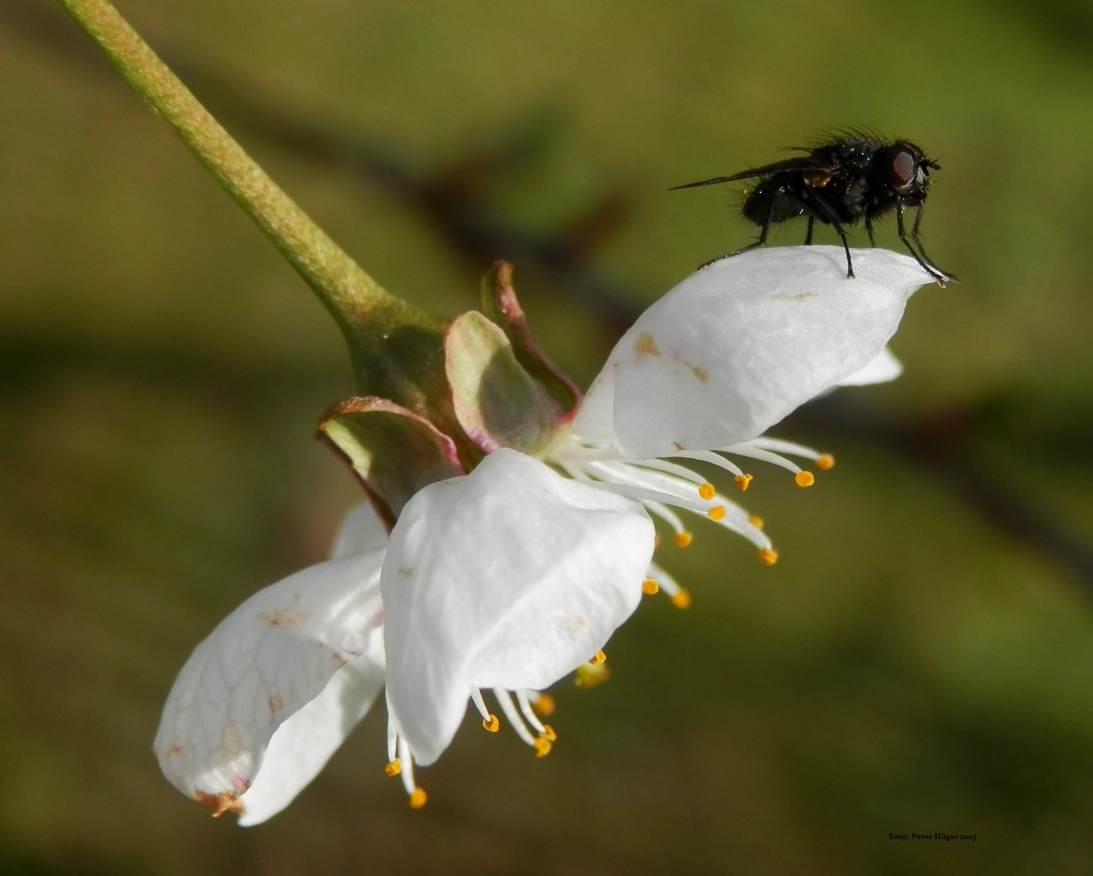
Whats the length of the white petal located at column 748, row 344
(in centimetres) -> approximately 1.0 centimeters
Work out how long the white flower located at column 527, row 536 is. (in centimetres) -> approximately 2.4 centimeters
